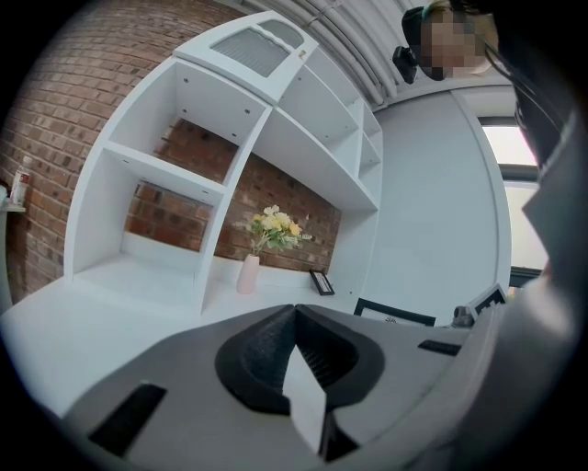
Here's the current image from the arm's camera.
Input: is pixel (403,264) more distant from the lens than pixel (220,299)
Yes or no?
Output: yes
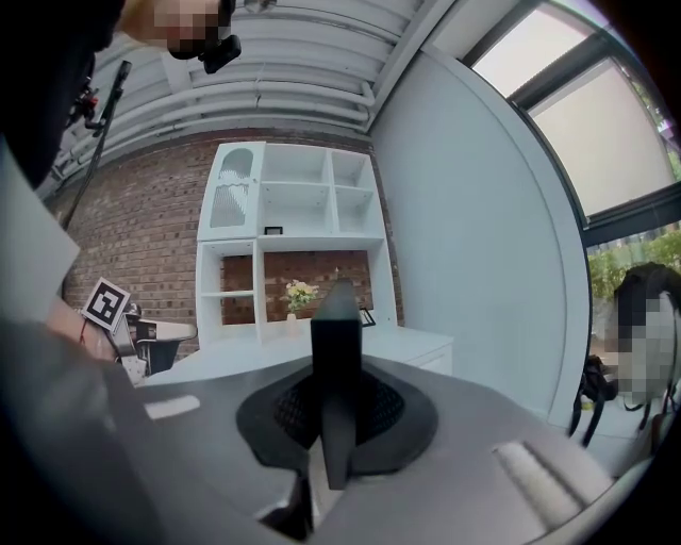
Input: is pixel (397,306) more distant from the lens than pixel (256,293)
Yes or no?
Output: yes
